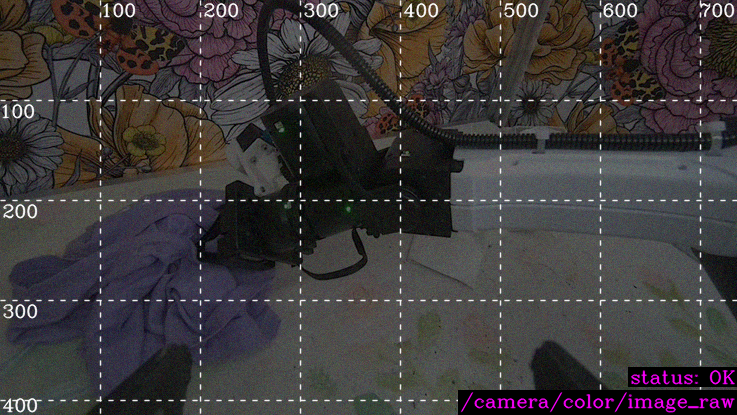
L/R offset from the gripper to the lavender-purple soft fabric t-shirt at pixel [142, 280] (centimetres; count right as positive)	-21
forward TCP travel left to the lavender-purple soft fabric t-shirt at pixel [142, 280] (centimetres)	21
